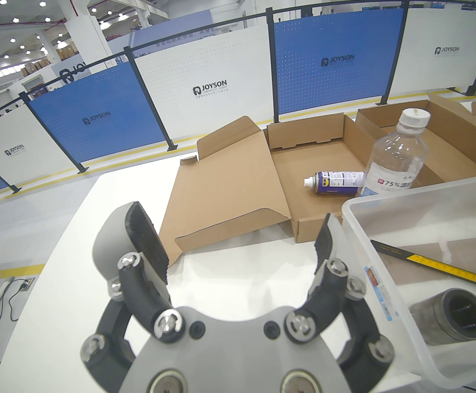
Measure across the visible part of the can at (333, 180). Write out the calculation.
Actual size ~ 4.5 cm
Opposite edges: (333, 171), (333, 194)
Size in the image = 194 - 171 = 23 px
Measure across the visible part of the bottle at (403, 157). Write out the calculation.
Actual size ~ 6.5 cm
Opposite edges: (373, 147), (423, 164)
Size in the image = sqrt((423 - 373)**2 + (164 - 147)**2) = 53 px
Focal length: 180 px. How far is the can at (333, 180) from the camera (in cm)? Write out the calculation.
Depth = focal length * actual size / size in the image = 180 * 4.5 / 23 = 35.2 cm
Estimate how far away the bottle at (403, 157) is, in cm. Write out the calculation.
Depth = focal length * actual size / size in the image = 180 * 6.5 / 53 = 22.1 cm
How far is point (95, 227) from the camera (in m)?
0.445
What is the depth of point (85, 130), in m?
2.259
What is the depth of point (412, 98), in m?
2.198
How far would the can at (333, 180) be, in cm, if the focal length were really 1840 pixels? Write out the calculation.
Depth = focal length * actual size / size in the image = 1840 * 4.5 / 23 = 360.0 cm
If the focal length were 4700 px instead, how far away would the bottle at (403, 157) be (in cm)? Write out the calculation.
Depth = focal length * actual size / size in the image = 4700 * 6.5 / 53 = 576.4 cm
